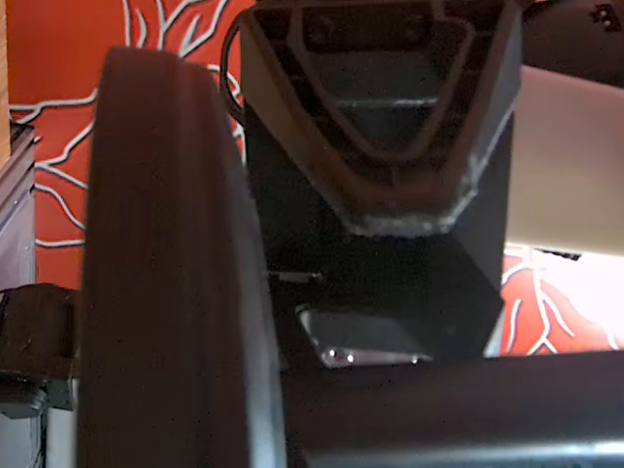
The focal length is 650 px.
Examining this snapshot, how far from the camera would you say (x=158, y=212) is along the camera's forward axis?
3.15 inches

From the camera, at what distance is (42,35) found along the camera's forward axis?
2.291ft

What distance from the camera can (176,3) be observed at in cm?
69.3

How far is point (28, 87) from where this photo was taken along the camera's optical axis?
0.726 meters

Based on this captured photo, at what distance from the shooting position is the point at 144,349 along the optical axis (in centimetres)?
7.4

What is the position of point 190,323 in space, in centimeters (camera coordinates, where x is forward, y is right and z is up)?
(7.6, -1.4, -0.9)

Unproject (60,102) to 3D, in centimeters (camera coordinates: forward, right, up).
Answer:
(73.8, -30.5, 14.8)

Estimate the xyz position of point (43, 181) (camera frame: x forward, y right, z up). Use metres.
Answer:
(0.786, -0.343, 0.061)

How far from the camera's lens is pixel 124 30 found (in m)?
0.703

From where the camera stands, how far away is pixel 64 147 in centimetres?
76.6

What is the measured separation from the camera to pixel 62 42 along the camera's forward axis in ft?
2.309

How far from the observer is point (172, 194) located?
8.1 cm
